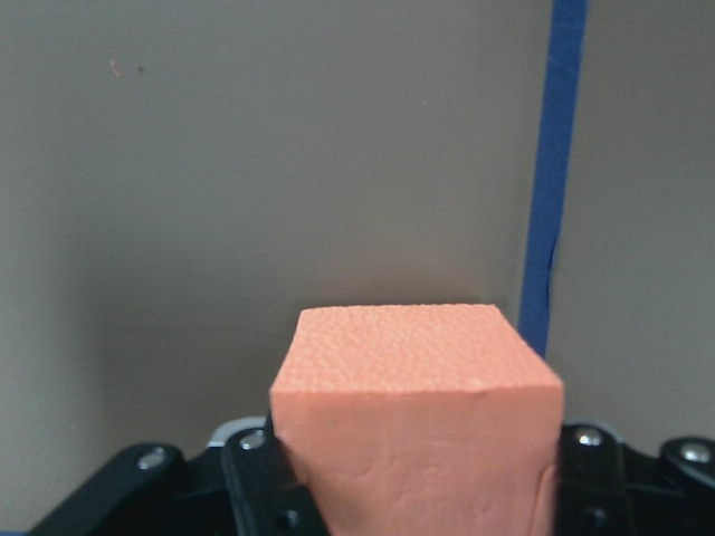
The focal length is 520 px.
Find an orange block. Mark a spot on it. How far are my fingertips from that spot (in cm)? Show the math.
Where the fingertips would meet: pixel (404, 393), depth: about 15.9 cm
Orange block: pixel (418, 413), depth: about 10.7 cm
Forward = object depth - fingertip depth = 10.7 - 15.9 = -5.2 cm
Right of the fingertips: about -0.1 cm
Down from the fingertips: about -0.8 cm
Total distance = sqrt(forward^2 + right^2 + down^2) = sqrt((-5.2)^2 + (-0.1)^2 + (-0.8)^2) = 5.3 cm
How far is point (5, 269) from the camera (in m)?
0.163
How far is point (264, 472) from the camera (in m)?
0.096
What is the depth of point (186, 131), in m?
0.155
